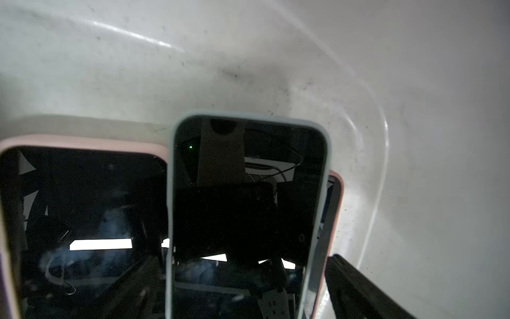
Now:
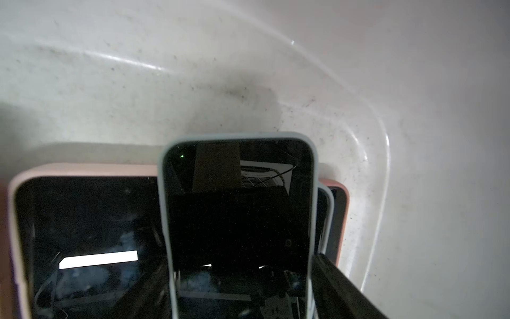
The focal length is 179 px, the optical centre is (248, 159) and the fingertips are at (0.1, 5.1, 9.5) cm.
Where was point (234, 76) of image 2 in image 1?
[228, 53]
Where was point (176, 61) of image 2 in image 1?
[166, 33]
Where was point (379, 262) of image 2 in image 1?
[372, 255]
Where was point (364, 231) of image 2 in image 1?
[358, 223]
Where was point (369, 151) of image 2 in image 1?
[367, 140]
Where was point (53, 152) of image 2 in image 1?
[37, 123]
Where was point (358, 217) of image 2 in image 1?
[353, 209]
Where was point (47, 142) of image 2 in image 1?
[30, 112]
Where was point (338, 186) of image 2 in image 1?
[334, 175]
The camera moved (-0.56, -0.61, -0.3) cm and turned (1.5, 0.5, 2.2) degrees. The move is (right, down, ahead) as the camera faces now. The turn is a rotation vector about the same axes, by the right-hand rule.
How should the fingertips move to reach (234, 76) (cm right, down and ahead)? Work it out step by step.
In image 1: (228, 53)
Lens distortion: small
Without the rotation = (228, 53) rotated by (-1.5, -0.5, -2.2) degrees = (223, 60)
Shift in y = 60 - 76 = -16 px
Pixels from centre = 60 - 159 = -99 px
Depth = (focal length * move down - pixels from centre * move ahead) / shift = (179 * (-0.61) - (-99) * (-0.3)) / (-16) = (-109.19 - 29.7) / (-16) = -138.89 / (-16) = 8.7 cm
Right of the camera ≈ -0.7 cm
Down from the camera ≈ -3.8 cm
From the fingertips = (right, down, depth) - fingertips = (-0.7, -3.8, 8.7) - (0.1, 5.1, 9.5) = (-0.8, -8.9, -0.8) cm
Between the fingers? no
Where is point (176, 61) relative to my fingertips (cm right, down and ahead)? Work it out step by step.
In image 1: (166, 33)
Lens distortion: small
Without the rotation = (166, 33) rotated by (-1.5, -0.5, -2.2) degrees = (161, 43)
Shift in y = 43 - 61 = -18 px
Pixels from centre = 43 - 159 = -116 px
Depth = (focal length * move down - pixels from centre * move ahead) / shift = (179 * (-0.61) - (-116) * (-0.3)) / (-18) = (-109.19 - 34.8) / (-18) = -143.99 / (-18) = 8.0 cm
Right of the camera ≈ -3.2 cm
Down from the camera ≈ -4.1 cm
From the fingertips = (right, down, depth) - fingertips = (-3.2, -4.1, 8.0) - (0.1, 5.1, 9.5) = (-3.3, -9.2, -1.5) cm
Between the fingers? no
